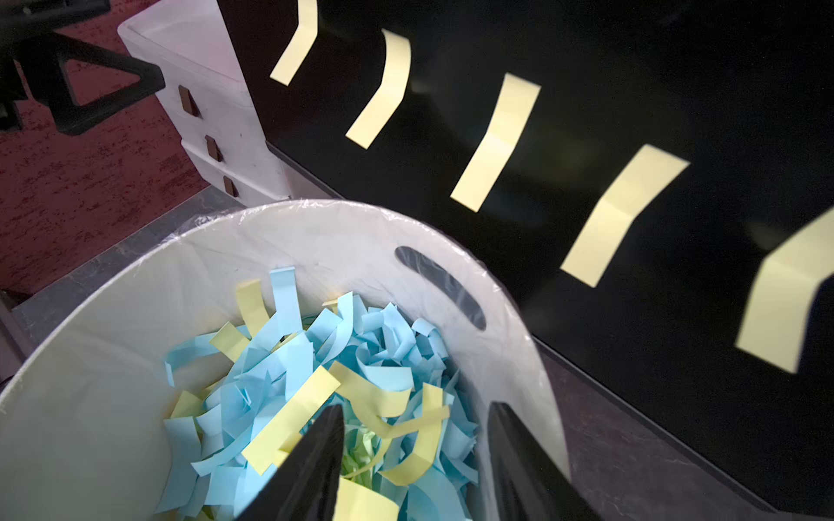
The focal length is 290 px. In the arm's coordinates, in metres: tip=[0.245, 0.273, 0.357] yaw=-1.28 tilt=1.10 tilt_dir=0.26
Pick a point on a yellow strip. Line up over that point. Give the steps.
Yellow strip: at (291, 424)
Going straight down, the gripper lands at: (402, 458)
Gap right in the image ≈ -0.077 m
Gap up in the image ≈ 0.017 m
Image right, in the arm's axes = (cos(yaw), sin(yaw)) = (cos(-1.28), sin(-1.28)) = (0.287, -0.958)
Image up, in the arm's axes = (-sin(yaw), cos(yaw)) = (0.958, 0.287)
Move = gap right * image right + gap up * image up = -0.077 * (0.287, -0.958) + 0.017 * (0.958, 0.287) = (-0.006, 0.079) m
Target = tip + move = (0.245, 0.273) + (-0.006, 0.079) = (0.239, 0.352) m
Distance to move = sqrt((-0.006)^2 + 0.079^2) = 0.079 m
Lined up to begin with (within 0.02 m)? 0.079 >= 0.02, so no
